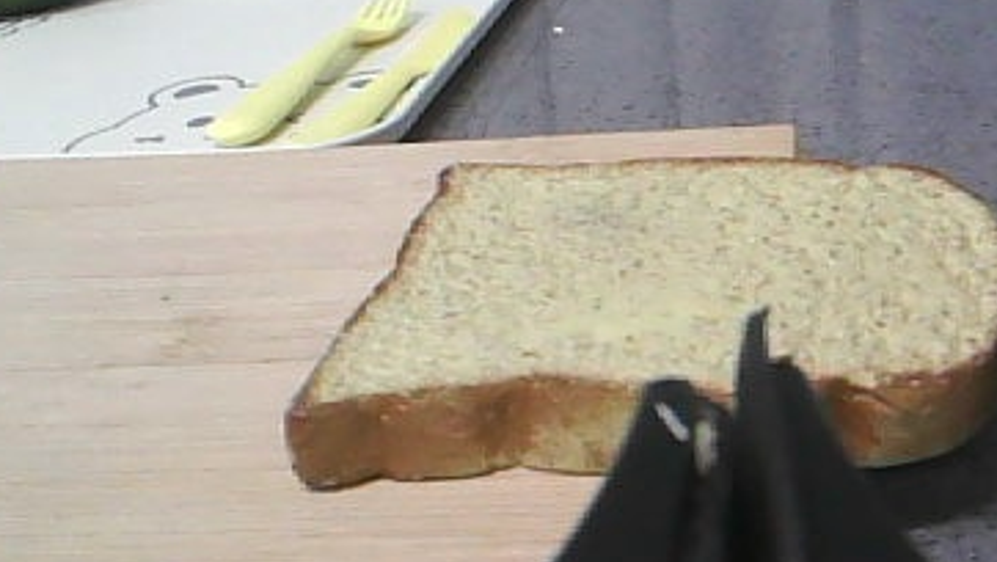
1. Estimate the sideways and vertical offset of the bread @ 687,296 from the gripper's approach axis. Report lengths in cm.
0.7 left and 6.8 down
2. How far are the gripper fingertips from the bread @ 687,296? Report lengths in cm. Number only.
17.2
